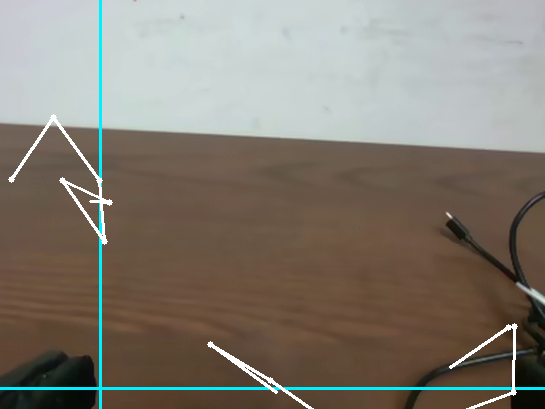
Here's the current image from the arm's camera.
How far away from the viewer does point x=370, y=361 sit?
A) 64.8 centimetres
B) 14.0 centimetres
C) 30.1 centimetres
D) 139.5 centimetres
C

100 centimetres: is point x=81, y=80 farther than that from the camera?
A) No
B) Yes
A

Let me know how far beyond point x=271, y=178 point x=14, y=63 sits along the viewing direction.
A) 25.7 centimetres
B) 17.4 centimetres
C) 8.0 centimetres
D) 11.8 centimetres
C

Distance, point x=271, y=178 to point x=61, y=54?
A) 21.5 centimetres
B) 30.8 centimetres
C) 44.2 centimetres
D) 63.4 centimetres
B

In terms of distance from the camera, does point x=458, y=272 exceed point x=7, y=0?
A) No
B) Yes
A

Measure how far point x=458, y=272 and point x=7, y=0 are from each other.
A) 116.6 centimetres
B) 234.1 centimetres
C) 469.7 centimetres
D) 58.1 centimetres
D

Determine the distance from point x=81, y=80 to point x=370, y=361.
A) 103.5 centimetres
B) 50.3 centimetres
B

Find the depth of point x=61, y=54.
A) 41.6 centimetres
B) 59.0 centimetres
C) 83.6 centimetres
B

